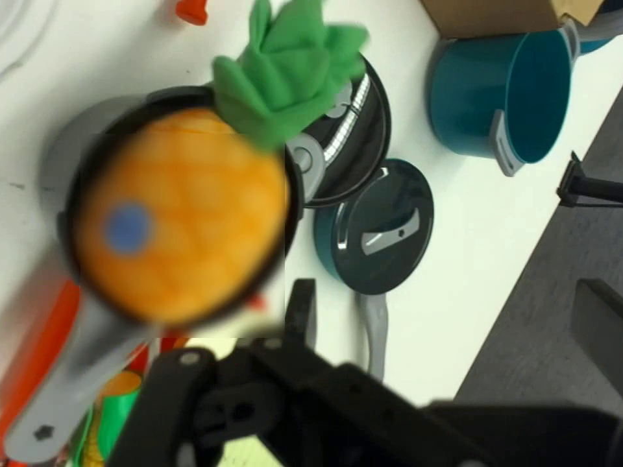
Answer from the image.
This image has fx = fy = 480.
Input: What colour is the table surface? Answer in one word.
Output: White
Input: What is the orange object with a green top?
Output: A toy pineapple
Input: What is the Euclidean distance between the pineapple at column 187, row 214 and the teal pot at column 501, row 96?
Output: 0.267 m.
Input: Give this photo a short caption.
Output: Cookware and toys on a table
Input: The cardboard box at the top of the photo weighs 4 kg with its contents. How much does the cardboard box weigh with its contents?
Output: The cardboard box weighs 4 kg with its contents.
